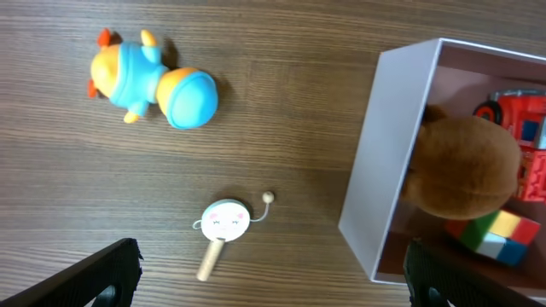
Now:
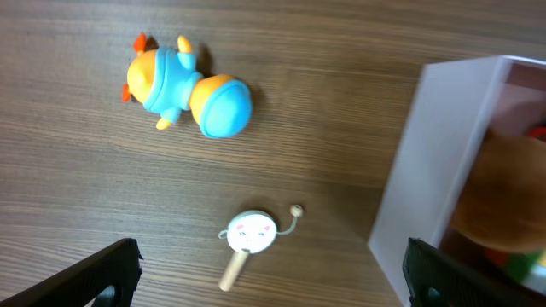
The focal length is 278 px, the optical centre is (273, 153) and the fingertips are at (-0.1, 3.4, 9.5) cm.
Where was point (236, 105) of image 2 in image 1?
[202, 96]
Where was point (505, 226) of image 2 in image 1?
[455, 196]
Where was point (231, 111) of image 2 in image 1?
[197, 102]
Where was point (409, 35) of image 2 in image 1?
[364, 25]
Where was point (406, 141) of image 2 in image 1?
[367, 125]
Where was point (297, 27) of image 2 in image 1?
[259, 20]
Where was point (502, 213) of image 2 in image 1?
[453, 185]
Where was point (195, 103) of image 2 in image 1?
[161, 95]
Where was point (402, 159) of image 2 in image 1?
[364, 143]
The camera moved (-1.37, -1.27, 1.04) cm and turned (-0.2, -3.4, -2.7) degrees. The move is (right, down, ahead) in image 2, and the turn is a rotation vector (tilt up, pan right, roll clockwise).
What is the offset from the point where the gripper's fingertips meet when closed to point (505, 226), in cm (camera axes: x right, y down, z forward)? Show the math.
Same point in image 1: (455, 196)
Lens distortion: small
Corrected for the turn = (455, 196) rotated by (0.2, 3.4, 2.7) degrees = (477, 206)
Shift in x = 477 - 505 = -28 px
Pixels from centre = 477 - 273 = 204 px
Depth = (focal length * move right - pixels from centre * move ahead) / shift = (278 * (-1.37) - 204 * 1.04) / (-28) = (-380.86 - 212.16) / (-28) = -593.02 / (-28) = 21.2 cm
Right of the camera ≈ 17.9 cm
Down from the camera ≈ 5.6 cm
From the fingertips = (right, down, depth) - fingertips = (17.9, 5.6, 21.2) - (-0.1, 3.4, 9.5) = (18.0, 2.2, 11.7) cm
Between the fingers? no
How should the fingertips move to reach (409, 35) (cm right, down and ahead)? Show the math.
Same point in image 1: (364, 25)
Lens distortion: small
Corrected for the turn = (364, 25) rotated by (0.2, 3.4, 2.7) degrees = (389, 26)
Shift in x = 389 - 409 = -20 px
Pixels from centre = 389 - 273 = 116 px
Depth = (focal length * move right - pixels from centre * move ahead) / shift = (278 * (-1.37) - 116 * 1.04) / (-20) = (-380.86 - 120.64) / (-20) = -501.5 / (-20) = 25.1 cm
Right of the camera ≈ 12.4 cm
Down from the camera ≈ -10.8 cm
From the fingertips = (right, down, depth) - fingertips = (12.4, -10.8, 25.1) - (-0.1, 3.4, 9.5) = (12.5, -14.2, 15.6) cm
Between the fingers? no
